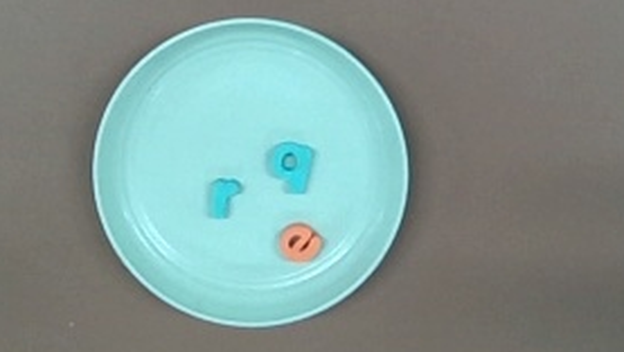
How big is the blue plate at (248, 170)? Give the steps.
Physical span: about 19.7 cm
Edge pixels: (101, 122), (398, 221)
Apparent span = sqrt((398 - 101)^2 + (221 - 122)^2) = 313 px
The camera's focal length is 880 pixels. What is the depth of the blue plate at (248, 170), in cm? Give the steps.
Distance = focal length * physical span / apparent span = 880 * 19.7 / 313 = 55.4 cm
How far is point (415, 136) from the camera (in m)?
0.569
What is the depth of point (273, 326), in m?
0.590
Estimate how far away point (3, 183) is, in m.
0.579
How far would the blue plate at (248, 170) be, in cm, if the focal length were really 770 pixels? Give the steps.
Distance = focal length * physical span / apparent span = 770 * 19.7 / 313 = 48.5 cm
